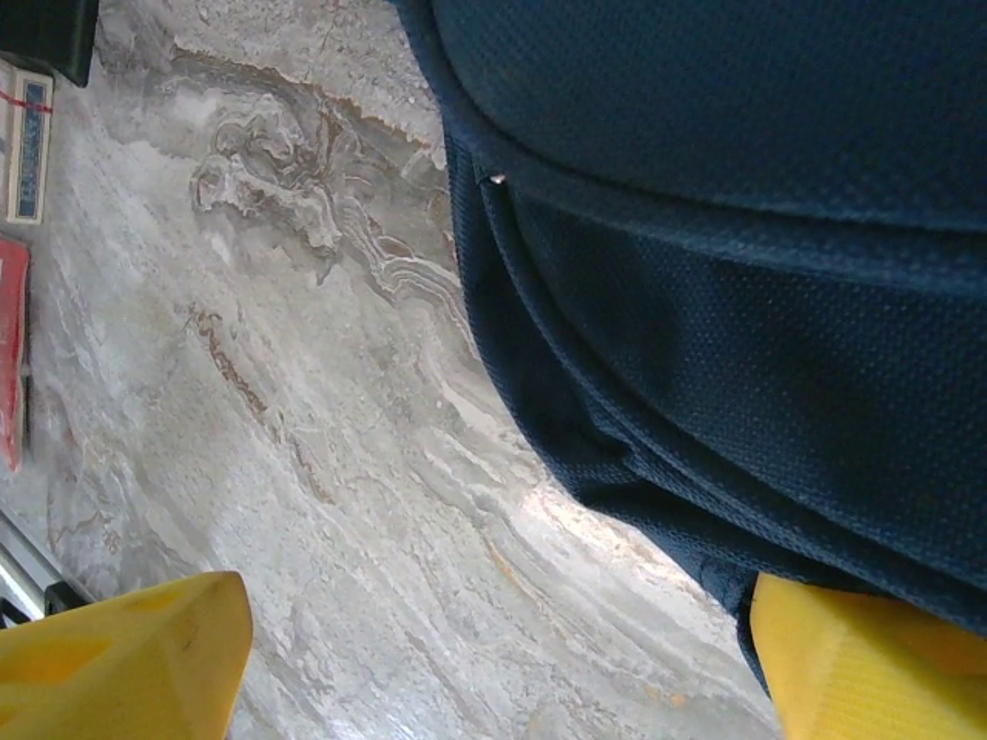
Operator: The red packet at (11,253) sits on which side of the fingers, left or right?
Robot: Left.
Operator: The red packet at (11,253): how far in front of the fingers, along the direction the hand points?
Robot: 32 centimeters.
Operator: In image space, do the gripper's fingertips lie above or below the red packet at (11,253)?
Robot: Below.
